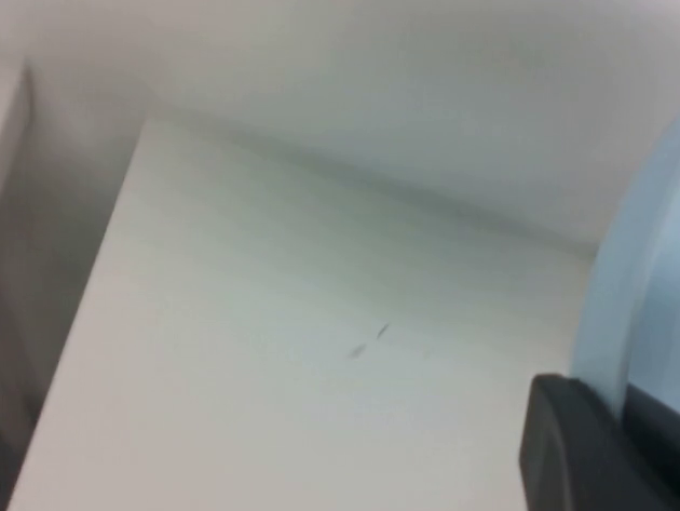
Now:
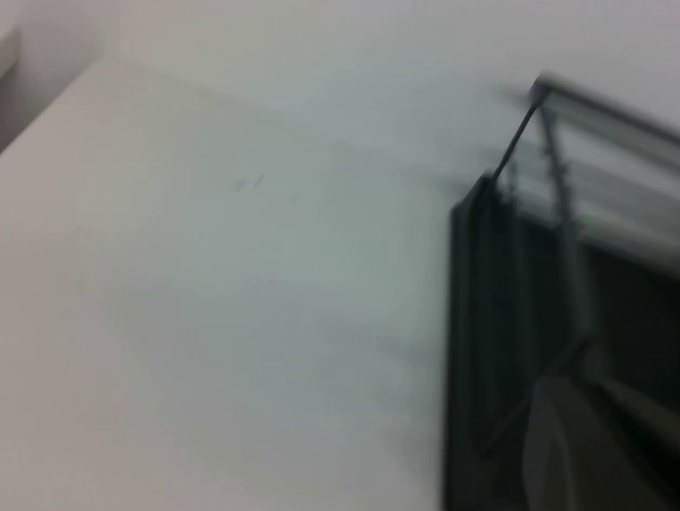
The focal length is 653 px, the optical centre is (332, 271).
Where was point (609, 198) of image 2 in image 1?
out of view
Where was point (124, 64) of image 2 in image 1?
[151, 175]
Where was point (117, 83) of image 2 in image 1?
[144, 215]
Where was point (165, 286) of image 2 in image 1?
out of view
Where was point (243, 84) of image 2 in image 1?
[301, 192]
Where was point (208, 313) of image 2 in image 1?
out of view
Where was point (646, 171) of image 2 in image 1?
out of view
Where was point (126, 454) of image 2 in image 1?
out of view
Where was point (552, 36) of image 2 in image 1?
out of view
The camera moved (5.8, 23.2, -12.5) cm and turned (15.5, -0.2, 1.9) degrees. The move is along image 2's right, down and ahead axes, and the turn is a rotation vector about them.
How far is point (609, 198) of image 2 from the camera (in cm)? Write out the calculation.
Match in image 1: out of view, so can't triangulate
Depth ~ 59.4 cm
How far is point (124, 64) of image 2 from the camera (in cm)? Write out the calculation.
Match in image 1: (151, 175)
Lens distortion: small
Without the rotation = (151, 175) rotated by (-15.5, 0.2, -1.9) degrees = (154, 359)
Disparity in y = 359 - 64 = 295 px
Pixels from centre = 359 - 271 = 88 px
Depth = (focal length * move down - pixels from centre * move ahead) / disparity = (653 * 23.2 - 88 * (-12.5)) / 295 = (15149.6 - (-1100)) / 295 = 16249.6 / 295 = 55.1 cm
